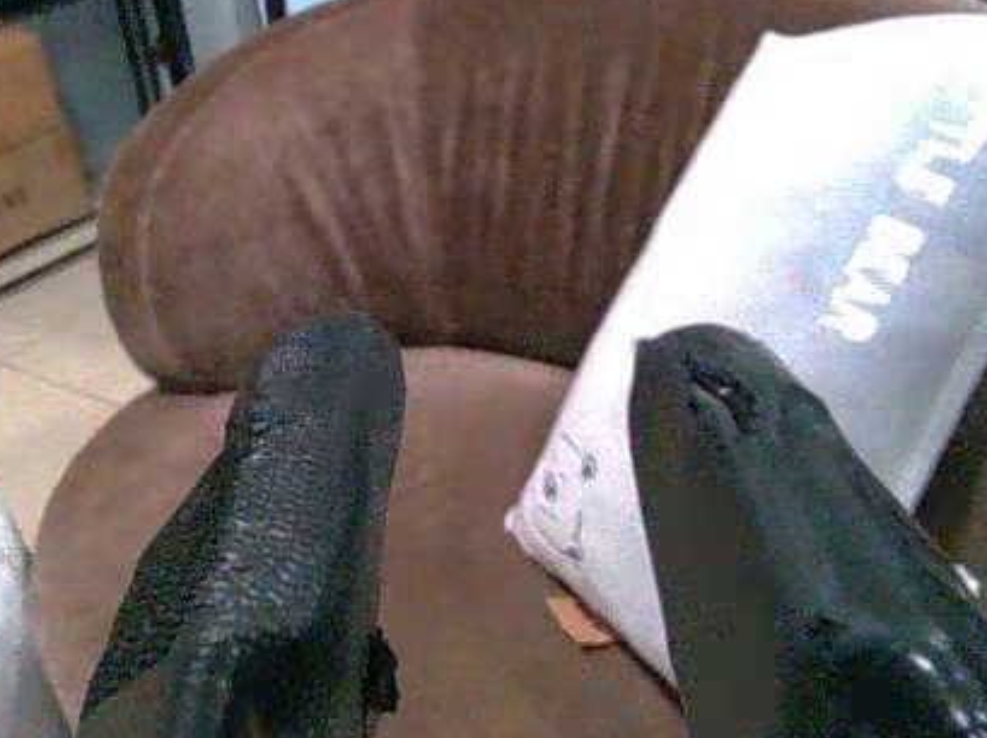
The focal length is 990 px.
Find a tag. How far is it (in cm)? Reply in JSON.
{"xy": [585, 630], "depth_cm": 64.6}
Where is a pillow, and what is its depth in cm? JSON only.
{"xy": [865, 215], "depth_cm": 52.1}
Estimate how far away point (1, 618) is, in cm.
77.3
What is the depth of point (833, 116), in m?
0.566
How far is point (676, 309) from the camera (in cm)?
58.8
